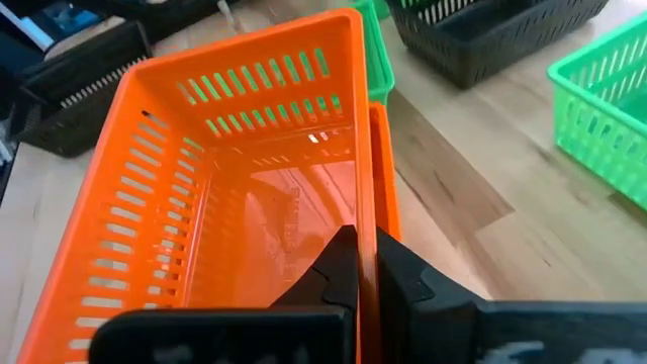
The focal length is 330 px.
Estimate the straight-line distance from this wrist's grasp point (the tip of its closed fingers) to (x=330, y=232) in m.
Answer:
0.05

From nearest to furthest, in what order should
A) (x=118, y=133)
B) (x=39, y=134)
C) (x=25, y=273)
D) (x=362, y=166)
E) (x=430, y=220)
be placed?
(x=362, y=166) → (x=118, y=133) → (x=430, y=220) → (x=25, y=273) → (x=39, y=134)

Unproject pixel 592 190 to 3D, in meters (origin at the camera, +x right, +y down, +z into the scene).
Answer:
(0.153, 0.005, 0.190)

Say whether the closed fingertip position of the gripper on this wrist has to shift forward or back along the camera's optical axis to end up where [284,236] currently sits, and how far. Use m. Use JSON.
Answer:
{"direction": "forward", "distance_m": 0.052}

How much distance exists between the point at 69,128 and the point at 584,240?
0.43 metres

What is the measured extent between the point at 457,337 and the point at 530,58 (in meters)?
0.29

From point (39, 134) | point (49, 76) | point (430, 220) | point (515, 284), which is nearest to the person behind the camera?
point (515, 284)

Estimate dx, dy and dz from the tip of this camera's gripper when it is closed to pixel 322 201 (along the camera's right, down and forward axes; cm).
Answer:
(-1.4, -0.9, 5.5)

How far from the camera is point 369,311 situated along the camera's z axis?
0.264 feet

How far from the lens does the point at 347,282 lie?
0.07 meters

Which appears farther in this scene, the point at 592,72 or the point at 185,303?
the point at 592,72

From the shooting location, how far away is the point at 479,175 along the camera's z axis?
0.22m

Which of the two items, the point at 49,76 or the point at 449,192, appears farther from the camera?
the point at 49,76

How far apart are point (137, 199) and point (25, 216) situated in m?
0.27

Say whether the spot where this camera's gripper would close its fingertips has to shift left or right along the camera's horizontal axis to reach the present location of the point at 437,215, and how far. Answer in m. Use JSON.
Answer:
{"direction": "right", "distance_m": 0.057}

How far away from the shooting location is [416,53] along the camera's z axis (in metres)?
0.29

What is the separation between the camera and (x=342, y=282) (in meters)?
0.07

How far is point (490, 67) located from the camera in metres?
0.24

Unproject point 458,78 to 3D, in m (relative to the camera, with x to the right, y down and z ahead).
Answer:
(0.099, -0.080, 0.253)

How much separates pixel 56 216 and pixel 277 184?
0.879 ft

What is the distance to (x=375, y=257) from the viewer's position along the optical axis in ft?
0.27

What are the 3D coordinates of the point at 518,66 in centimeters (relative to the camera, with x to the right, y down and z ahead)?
(14.9, -9.2, 25.9)

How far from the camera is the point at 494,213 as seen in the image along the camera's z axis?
0.20 meters

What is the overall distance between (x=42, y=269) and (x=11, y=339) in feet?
0.17

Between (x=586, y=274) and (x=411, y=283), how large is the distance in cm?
15.5

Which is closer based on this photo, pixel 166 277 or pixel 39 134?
pixel 166 277

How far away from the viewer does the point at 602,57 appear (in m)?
0.18
